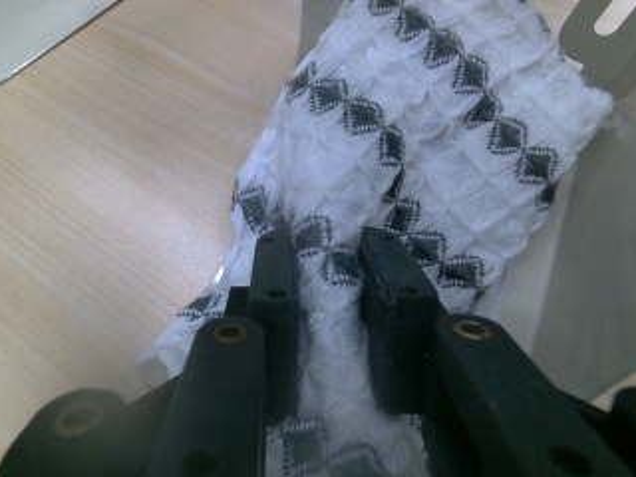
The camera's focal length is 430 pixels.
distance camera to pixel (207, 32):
6.4 inches
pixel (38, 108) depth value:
5.5 inches
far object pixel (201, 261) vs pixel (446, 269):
pixel (201, 261)
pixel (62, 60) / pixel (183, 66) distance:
1.8 inches
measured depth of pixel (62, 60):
5.9 inches
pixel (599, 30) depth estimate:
5.8 inches
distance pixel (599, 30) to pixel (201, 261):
5.8 inches
